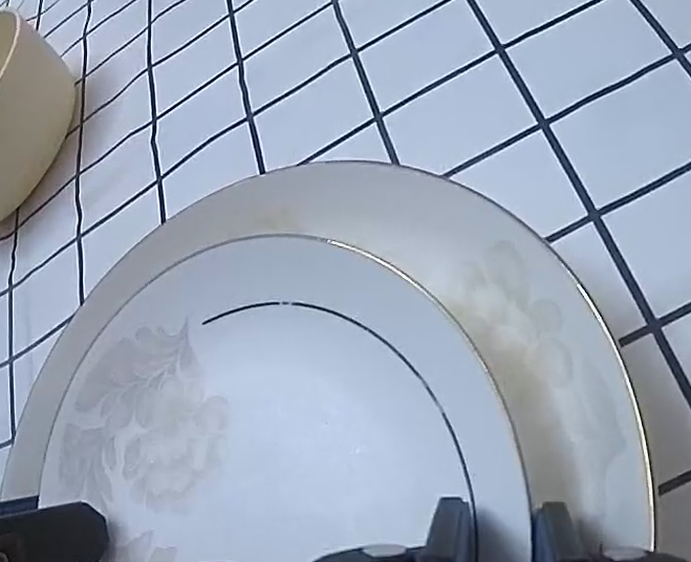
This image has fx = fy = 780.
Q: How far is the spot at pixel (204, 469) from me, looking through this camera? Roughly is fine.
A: roughly 186 mm
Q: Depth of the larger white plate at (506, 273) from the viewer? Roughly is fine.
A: roughly 160 mm
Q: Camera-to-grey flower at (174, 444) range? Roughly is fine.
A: roughly 193 mm
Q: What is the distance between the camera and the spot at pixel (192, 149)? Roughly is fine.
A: roughly 310 mm
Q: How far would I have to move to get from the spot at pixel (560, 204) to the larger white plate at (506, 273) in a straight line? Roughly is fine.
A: roughly 61 mm
